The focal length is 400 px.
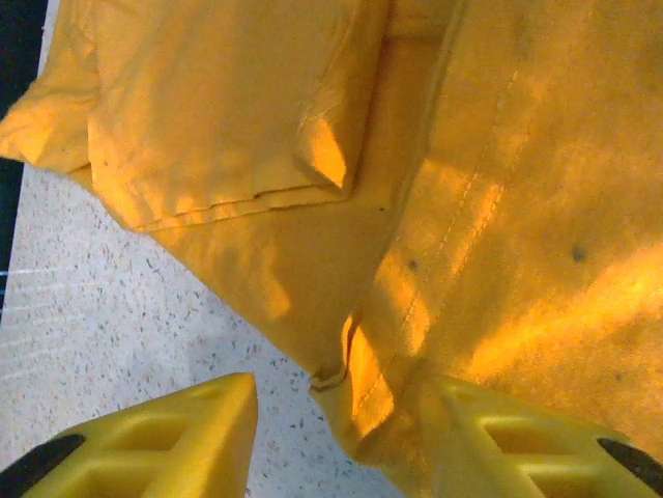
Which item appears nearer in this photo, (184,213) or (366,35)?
(366,35)

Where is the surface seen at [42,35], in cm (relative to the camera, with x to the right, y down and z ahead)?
(-19.6, -14.4, 27.1)

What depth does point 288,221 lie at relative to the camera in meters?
0.14

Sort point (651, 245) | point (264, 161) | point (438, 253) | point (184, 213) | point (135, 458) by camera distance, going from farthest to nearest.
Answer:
1. point (184, 213)
2. point (264, 161)
3. point (438, 253)
4. point (651, 245)
5. point (135, 458)

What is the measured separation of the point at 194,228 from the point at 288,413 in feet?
0.27

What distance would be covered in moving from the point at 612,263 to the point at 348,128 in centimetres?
7.1

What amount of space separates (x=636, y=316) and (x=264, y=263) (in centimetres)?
10.7

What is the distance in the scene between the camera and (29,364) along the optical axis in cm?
29.5

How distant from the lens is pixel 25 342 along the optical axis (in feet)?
0.98

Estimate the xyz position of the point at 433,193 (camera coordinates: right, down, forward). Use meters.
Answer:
(0.025, -0.014, 0.100)

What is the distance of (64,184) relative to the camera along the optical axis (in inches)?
10.06

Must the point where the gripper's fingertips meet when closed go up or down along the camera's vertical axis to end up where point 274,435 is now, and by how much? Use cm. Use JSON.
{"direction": "down", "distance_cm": 3.7}

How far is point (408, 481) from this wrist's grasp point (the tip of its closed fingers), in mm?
37

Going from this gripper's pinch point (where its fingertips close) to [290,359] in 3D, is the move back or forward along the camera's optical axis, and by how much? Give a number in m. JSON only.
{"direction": "forward", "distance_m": 0.054}

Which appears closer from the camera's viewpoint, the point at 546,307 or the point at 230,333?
the point at 546,307

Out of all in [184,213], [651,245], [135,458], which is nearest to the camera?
[135,458]

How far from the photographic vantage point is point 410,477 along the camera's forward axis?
4.21 inches

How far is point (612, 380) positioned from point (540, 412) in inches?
1.19

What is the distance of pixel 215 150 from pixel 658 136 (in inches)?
5.17

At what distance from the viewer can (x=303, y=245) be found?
0.441ft

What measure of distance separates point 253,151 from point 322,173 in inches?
1.65

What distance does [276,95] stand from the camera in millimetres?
137

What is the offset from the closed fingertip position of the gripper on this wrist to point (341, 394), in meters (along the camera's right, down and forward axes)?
(0.002, 0.007, 0.021)

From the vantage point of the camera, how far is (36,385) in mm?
288

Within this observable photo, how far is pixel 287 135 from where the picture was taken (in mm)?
134

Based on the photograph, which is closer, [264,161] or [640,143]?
[640,143]

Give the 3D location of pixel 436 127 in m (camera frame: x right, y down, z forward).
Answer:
(0.026, -0.030, 0.099)
